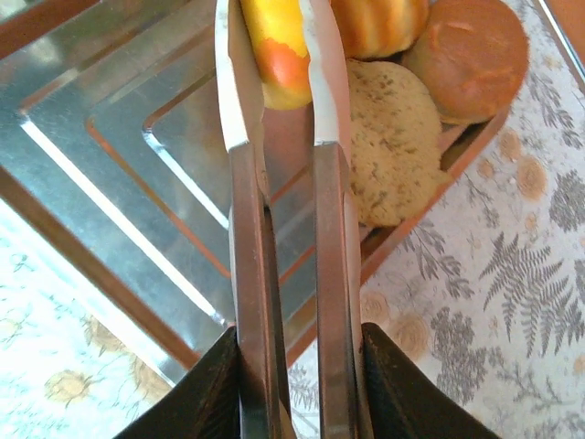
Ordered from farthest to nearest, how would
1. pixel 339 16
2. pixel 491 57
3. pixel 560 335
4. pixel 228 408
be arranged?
pixel 560 335 > pixel 491 57 > pixel 339 16 > pixel 228 408

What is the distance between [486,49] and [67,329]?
31.7cm

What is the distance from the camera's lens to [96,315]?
0.650 ft

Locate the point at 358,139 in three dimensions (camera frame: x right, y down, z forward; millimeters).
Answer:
(43, -55, 234)

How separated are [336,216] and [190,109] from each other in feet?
0.55

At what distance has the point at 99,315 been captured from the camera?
19.8 centimetres

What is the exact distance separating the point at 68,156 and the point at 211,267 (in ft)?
0.34

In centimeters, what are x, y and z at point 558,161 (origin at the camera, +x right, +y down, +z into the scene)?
(25.7, -6.0, 34.3)

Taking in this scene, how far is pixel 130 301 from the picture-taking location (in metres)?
0.20

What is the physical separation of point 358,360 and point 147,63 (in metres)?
0.21

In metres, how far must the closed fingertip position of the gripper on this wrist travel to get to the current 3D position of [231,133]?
0.06

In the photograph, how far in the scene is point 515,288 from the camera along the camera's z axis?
31.9cm

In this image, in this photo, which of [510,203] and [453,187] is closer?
[453,187]

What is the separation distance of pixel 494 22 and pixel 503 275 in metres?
0.20

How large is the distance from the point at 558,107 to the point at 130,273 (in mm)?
407

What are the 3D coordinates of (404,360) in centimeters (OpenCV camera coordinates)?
(2.2, 2.7, 6.9)

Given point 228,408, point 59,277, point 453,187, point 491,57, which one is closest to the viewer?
point 228,408

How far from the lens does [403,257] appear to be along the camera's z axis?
27.6cm

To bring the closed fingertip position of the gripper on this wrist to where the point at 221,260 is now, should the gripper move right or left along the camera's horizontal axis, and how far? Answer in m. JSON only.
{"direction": "left", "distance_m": 0.048}

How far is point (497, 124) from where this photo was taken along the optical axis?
300mm

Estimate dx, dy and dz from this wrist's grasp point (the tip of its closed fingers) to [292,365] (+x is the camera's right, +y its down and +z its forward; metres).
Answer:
(-0.003, 0.065, 0.146)

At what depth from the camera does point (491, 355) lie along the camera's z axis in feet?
1.01

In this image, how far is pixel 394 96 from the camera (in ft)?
0.81

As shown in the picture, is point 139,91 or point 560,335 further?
point 560,335

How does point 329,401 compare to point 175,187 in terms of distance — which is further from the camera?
point 175,187

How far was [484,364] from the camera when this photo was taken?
0.30 metres

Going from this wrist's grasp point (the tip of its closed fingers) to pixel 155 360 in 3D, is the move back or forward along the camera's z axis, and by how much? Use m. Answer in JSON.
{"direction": "forward", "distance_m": 0.112}
